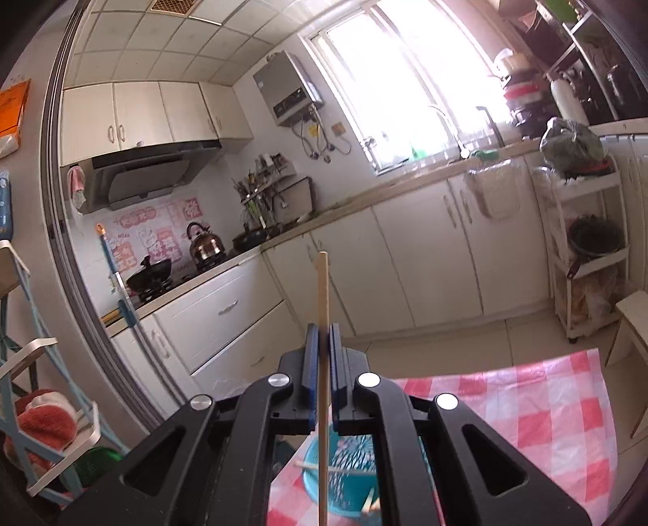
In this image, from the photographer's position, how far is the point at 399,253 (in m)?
1.112

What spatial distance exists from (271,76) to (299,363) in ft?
6.447

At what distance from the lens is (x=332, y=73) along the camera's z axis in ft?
4.557

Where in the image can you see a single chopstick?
(323, 283)

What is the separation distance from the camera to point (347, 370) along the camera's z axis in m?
0.089

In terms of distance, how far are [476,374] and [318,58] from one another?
206.0cm

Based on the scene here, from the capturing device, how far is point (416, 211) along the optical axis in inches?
39.29

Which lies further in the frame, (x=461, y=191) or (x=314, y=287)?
(x=314, y=287)

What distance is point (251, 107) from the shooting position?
1.718 m

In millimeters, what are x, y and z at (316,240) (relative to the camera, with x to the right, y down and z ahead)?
(-41, -158, 1304)

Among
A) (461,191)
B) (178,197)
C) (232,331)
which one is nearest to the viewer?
(461,191)

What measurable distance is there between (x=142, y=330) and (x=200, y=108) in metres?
1.697

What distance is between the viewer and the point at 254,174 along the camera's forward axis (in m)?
1.858

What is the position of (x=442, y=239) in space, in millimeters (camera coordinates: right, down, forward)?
(509, -137, 986)

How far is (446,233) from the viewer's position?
0.966m

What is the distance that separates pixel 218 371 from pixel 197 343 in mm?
174

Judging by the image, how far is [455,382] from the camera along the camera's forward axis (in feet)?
1.237

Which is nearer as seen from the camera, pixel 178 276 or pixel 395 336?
pixel 395 336
